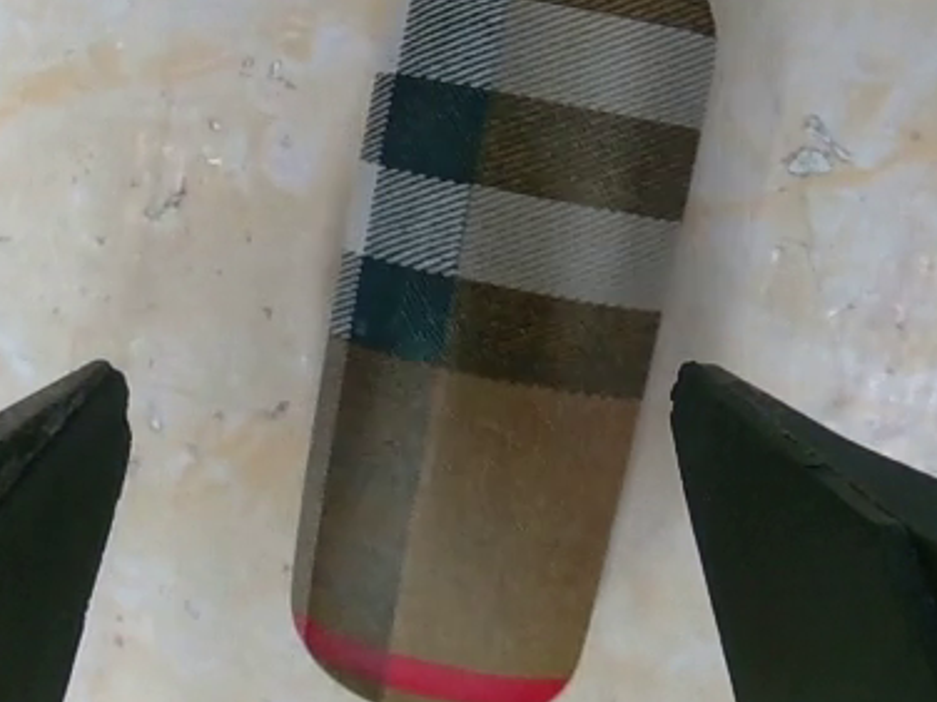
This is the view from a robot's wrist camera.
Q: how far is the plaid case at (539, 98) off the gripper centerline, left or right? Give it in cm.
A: right: 2.2 centimeters
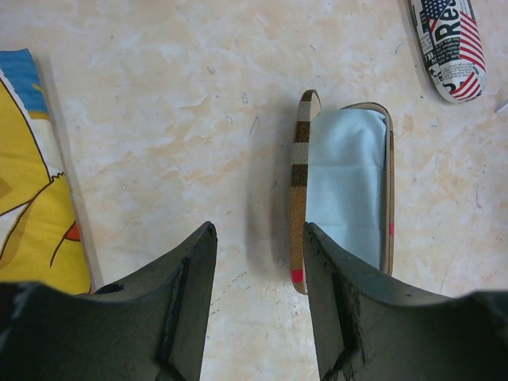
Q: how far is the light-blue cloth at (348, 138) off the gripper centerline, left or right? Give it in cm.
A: right: 7.3 centimeters
